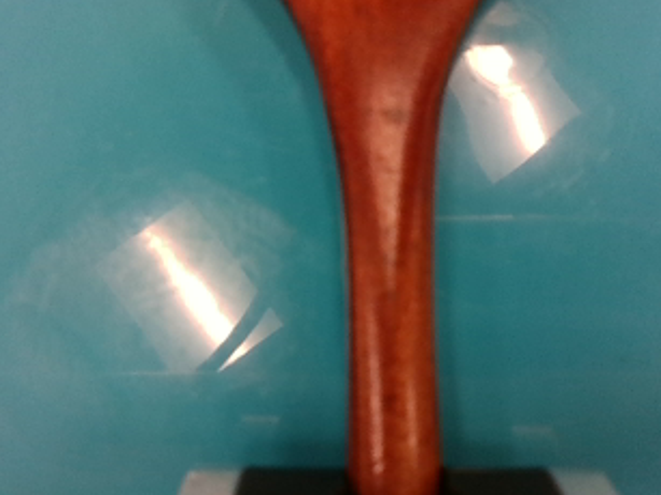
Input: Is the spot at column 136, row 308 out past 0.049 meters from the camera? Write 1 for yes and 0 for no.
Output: 1
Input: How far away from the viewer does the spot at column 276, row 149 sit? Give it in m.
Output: Looks like 0.079 meters.
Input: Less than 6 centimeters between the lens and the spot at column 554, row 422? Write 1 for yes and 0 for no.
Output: 0
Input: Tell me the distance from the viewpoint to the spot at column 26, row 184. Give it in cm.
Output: Roughly 8.0 centimeters from the viewpoint.
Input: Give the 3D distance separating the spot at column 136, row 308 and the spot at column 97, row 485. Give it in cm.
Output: It comes to 2.1 centimeters.
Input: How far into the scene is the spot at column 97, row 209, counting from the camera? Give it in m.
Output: Depth: 0.079 meters.
